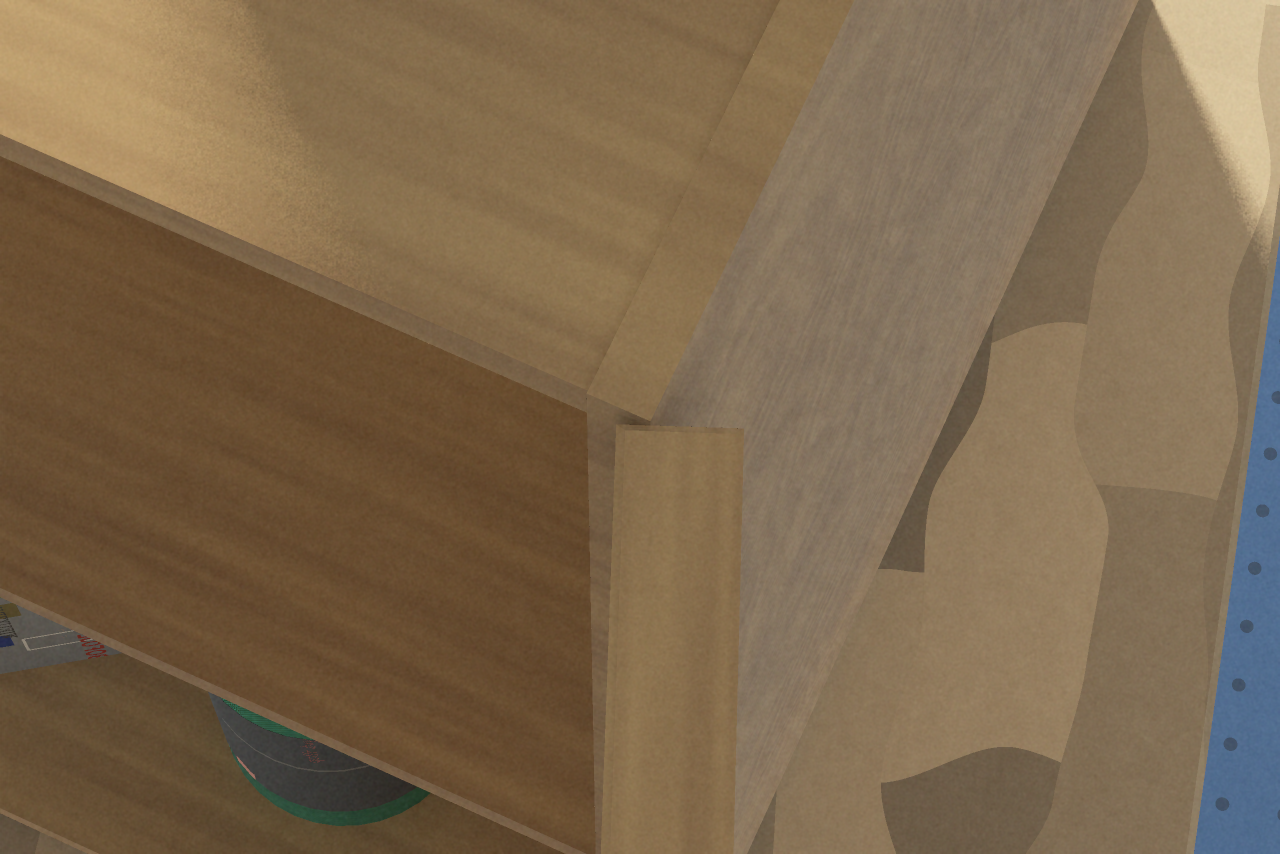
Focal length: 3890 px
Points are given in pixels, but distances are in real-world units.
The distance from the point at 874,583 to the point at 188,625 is 29.3 cm.
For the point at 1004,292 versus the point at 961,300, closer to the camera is the point at 961,300.
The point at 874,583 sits 92.5 cm from the camera.
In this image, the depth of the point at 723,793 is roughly 41.2 cm.
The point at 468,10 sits 44.1 cm from the camera.
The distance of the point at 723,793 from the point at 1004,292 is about 54.6 cm.
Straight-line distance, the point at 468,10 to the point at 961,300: 38.4 cm.
